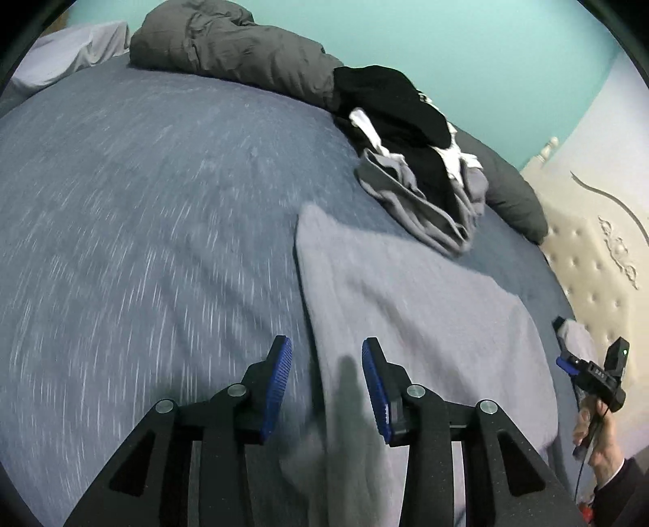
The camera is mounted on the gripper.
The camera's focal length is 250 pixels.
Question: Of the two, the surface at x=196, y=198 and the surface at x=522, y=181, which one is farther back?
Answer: surface at x=522, y=181

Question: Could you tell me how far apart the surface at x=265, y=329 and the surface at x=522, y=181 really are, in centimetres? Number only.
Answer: 116.6

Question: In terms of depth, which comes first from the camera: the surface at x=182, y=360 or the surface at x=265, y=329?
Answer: surface at x=182, y=360

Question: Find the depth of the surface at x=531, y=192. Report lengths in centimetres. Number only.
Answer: 77.8

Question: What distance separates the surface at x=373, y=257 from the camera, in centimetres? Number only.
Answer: 23.9

